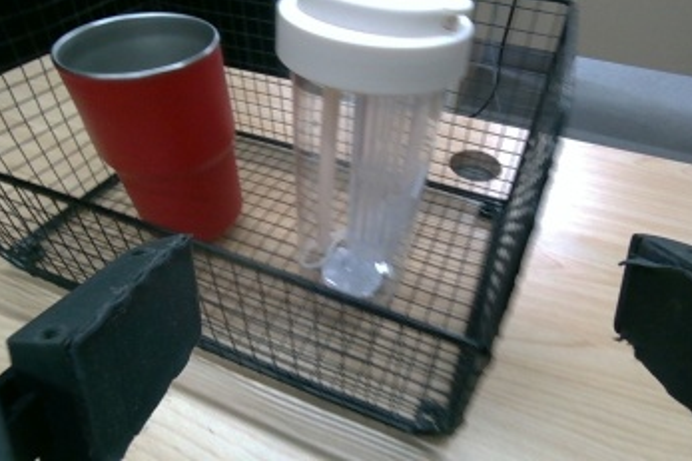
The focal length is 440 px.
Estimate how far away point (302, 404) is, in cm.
24.1
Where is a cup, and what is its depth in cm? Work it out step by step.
Location: (152, 118)
Edges: (92, 139), (231, 116)
Size in pixels = √((231 − 92)² + (139 − 116)²) = 141 px
Actual size ≈ 7.6 cm
Depth = focal length × actual size / size in pixels = 440 × 7.6 / 141 = 23.7 cm
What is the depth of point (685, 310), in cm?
7.1
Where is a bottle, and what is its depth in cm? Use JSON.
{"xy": [371, 132], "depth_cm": 18.6}
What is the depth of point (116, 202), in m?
0.347
